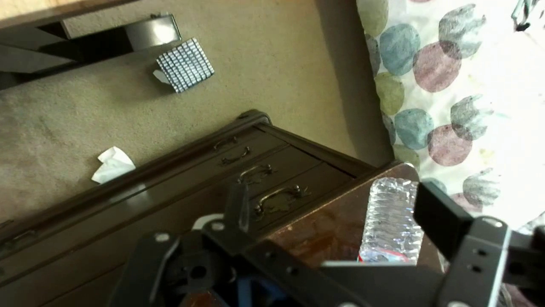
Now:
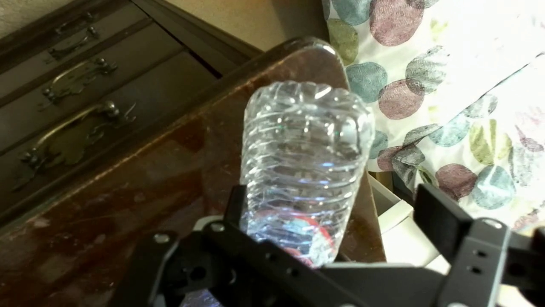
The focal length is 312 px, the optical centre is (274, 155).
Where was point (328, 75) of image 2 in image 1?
[411, 176]
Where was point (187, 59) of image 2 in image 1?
[328, 167]
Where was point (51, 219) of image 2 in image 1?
[294, 226]
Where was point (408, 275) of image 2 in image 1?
on the gripper
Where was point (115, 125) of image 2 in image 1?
[300, 195]
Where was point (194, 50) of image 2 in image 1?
[330, 163]
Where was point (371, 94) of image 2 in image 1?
hidden
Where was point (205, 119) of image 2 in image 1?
[357, 191]
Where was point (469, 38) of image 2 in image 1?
[519, 163]
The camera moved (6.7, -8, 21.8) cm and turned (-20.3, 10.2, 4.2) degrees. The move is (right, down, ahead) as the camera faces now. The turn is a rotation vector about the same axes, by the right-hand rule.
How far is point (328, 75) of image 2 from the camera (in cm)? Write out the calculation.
Same point in image 1: (411, 176)
Lens distortion: small
With the camera's turn undone = (411, 176) rotated by (20.3, -10.2, -4.2) degrees = (350, 57)
Parallax in x = 350 − 328 = 22 px
Pixels from centre = 350 − 274 = 76 px
Depth = (focal length × move right − pixels from centre × move ahead) ÷ parallax = (312 × 6.7 − 76 × 21.8) ÷ 22 = (2090.4 − 1656.8) ÷ 22 = 433.6 ÷ 22 = 19.7 cm
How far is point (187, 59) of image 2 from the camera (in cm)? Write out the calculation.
Same point in image 1: (328, 167)
Lens distortion: small
With the camera's turn undone = (328, 167) rotated by (20.3, -10.2, -4.2) degrees = (269, 51)
Parallax in x = 269 − 187 = 82 px
Pixels from centre = 269 − 274 = -5 px
Depth = (focal length × move right − pixels from centre × move ahead) ÷ parallax = (312 × 6.7 − (-5) × 21.8) ÷ 82 = (2090.4 − (-109)) ÷ 82 = 2199.4 ÷ 82 = 26.8 cm
